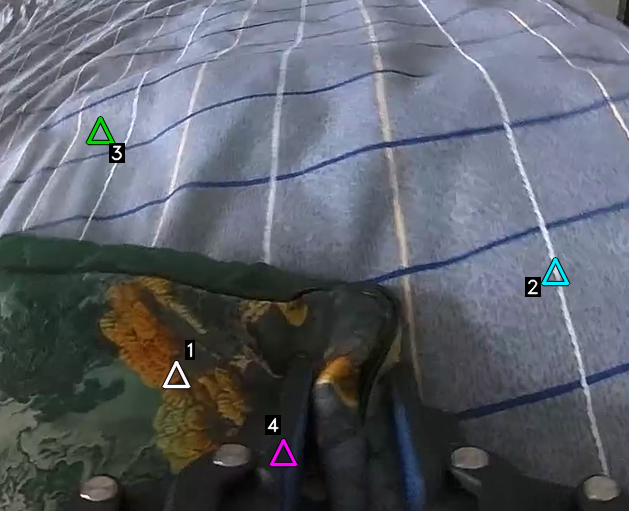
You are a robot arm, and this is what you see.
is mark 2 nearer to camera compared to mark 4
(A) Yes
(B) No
B

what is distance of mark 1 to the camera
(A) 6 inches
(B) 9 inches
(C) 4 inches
C

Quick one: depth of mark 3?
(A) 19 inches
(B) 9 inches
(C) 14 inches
B

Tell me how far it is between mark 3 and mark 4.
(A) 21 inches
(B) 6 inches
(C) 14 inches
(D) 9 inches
D

